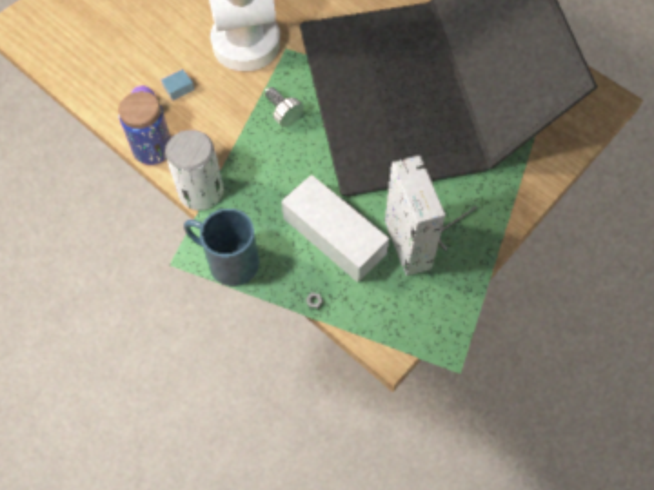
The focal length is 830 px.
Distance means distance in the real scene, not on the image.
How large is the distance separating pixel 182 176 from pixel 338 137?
262mm

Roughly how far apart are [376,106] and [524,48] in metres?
0.241

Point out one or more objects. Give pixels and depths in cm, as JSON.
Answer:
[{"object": "jar", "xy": [144, 127], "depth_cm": 116.5}, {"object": "mug", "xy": [227, 238], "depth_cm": 118.3}, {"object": "block", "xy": [335, 227], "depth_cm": 115.0}, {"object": "box", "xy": [413, 215], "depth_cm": 103.4}]

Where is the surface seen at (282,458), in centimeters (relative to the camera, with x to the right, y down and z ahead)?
(-9.3, 44.3, 177.6)

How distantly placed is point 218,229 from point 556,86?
0.512m

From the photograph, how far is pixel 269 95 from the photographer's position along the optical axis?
1.274 meters

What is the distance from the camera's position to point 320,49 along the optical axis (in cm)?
133.7

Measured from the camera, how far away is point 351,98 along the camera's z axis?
1.293m

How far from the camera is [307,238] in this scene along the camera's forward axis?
3.926 feet

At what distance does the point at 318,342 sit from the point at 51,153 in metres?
0.848

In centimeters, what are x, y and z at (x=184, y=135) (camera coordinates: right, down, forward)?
(-19.6, -15.2, 113.3)

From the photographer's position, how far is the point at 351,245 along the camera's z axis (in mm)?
1138

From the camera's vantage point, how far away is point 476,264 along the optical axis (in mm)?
1182

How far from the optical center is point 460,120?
4.183 ft

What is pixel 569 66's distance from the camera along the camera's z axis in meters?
1.127
